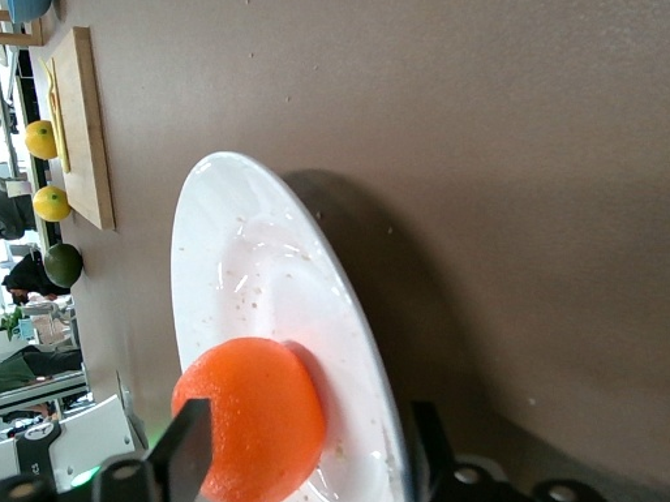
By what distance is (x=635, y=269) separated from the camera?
0.111 metres

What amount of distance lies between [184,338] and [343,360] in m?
0.152

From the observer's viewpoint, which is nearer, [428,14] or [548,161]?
[548,161]

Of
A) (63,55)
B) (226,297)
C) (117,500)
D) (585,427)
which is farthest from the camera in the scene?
(63,55)

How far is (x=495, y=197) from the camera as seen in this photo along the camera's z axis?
14.1 cm

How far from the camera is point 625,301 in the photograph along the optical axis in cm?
11.5

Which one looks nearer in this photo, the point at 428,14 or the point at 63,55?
the point at 428,14

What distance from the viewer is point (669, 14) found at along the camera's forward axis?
0.320ft

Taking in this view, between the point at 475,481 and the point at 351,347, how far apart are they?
3.51 inches

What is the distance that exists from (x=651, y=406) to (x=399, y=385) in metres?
0.094

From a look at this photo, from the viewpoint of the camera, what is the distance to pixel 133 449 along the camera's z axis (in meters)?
0.728

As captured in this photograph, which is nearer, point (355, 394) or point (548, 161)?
point (548, 161)

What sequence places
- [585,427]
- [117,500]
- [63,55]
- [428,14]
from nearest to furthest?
[117,500] < [585,427] < [428,14] < [63,55]

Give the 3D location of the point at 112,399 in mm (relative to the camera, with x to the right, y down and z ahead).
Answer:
(-343, 229, 785)

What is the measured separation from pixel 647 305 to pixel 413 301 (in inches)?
3.13

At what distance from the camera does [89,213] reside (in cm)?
69.0

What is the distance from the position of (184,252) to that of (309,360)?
11.0cm

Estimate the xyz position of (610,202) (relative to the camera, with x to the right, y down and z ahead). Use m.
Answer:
(0.063, -0.011, 0.114)

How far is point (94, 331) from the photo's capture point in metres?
1.056

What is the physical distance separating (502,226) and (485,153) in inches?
0.83

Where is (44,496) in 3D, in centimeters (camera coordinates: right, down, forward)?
(-6.1, 5.1, 10.7)

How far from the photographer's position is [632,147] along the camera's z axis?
0.353 feet

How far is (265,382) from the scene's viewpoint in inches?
8.13
